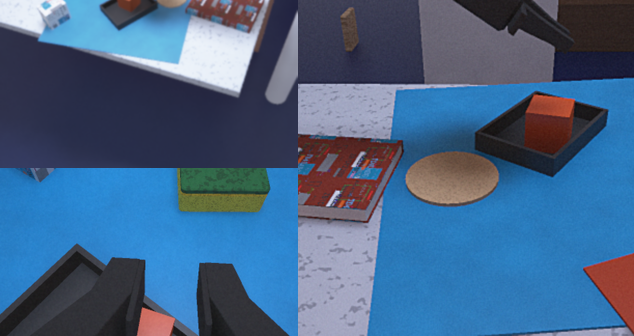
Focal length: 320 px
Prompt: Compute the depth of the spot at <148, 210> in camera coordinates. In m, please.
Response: 0.274 m

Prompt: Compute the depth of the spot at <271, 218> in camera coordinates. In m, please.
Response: 0.268 m

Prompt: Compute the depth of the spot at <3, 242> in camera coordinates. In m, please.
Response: 0.262 m

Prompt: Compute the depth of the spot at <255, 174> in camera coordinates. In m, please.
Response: 0.250 m

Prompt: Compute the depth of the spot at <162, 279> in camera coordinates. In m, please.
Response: 0.244 m

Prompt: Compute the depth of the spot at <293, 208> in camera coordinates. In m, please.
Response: 0.273 m

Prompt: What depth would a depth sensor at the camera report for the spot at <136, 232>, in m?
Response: 0.264 m

